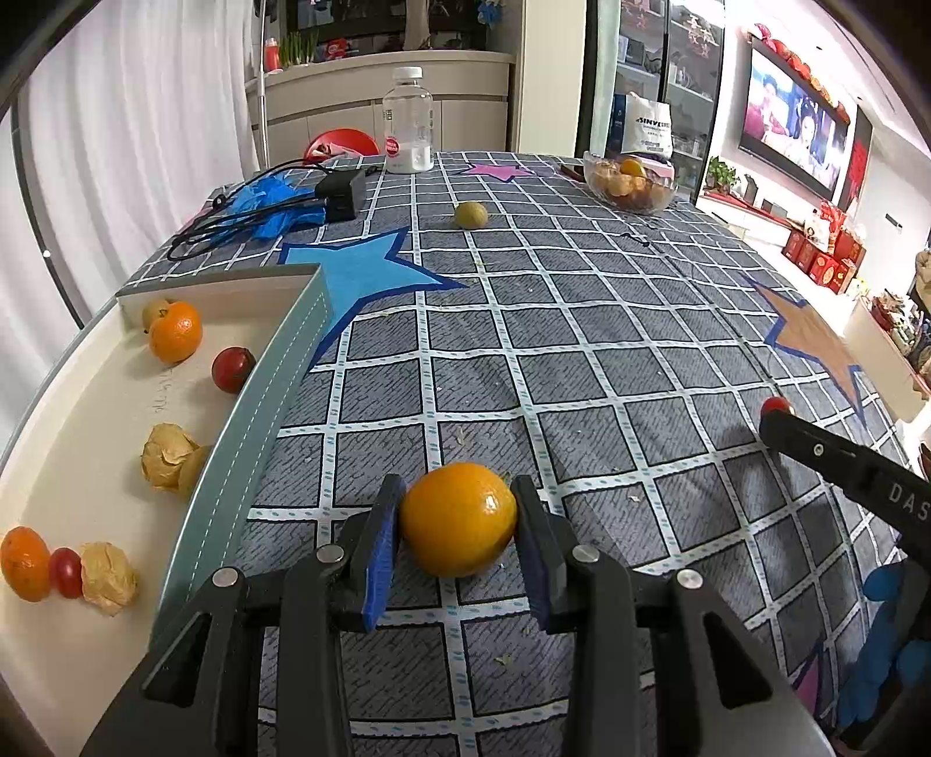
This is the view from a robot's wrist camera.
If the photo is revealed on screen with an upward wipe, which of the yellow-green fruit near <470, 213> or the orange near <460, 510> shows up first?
the orange
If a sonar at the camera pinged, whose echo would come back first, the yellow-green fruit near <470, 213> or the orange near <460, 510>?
the orange
